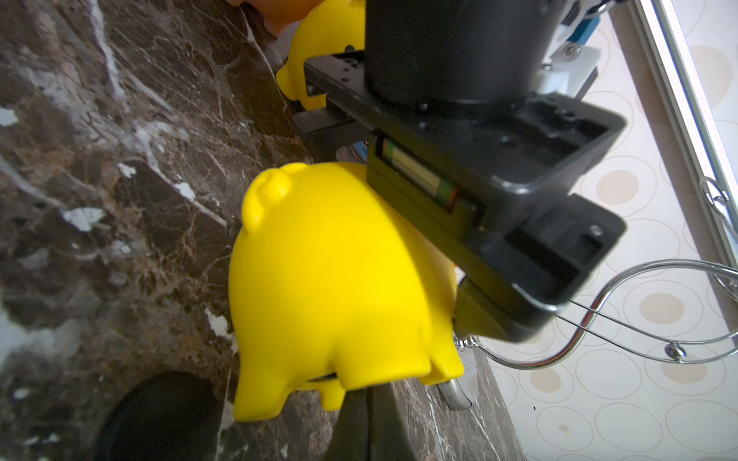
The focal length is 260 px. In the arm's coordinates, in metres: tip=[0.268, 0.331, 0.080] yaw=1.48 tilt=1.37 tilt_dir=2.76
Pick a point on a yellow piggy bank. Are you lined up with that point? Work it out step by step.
Yellow piggy bank: at (342, 285)
Going straight down, the gripper lands at: (369, 376)
Gap right in the image ≈ -0.036 m
Gap up in the image ≈ 0.013 m
Image right, in the arm's axes = (cos(yaw), sin(yaw)) = (cos(1.48), sin(1.48)) = (0.091, 0.996)
Image up, in the arm's axes = (-sin(yaw), cos(yaw)) = (-0.996, 0.091)
Move = gap right × image right + gap up × image up = -0.036 × (0.091, 0.996) + 0.013 × (-0.996, 0.091) = (-0.016, -0.035) m
Goal = tip + move = (0.268, 0.331) + (-0.016, -0.035) = (0.252, 0.296) m
Length of the move = √((-0.016)² + (-0.035)²) = 0.038 m
Lined up (within 0.02 m)? 0.038 ≥ 0.02, so no
